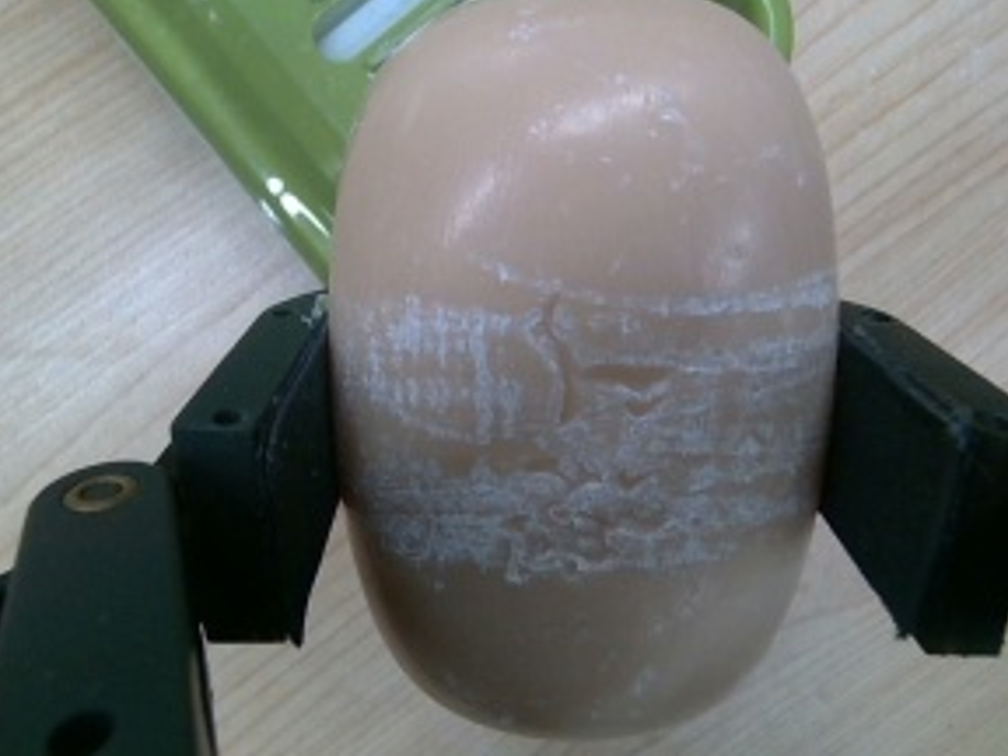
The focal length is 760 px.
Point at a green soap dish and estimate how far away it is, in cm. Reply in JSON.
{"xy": [264, 8], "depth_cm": 14.6}
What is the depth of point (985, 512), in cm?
6.4
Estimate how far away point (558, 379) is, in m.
0.068
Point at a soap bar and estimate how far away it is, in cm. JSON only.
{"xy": [582, 295], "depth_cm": 6.5}
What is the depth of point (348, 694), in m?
0.169
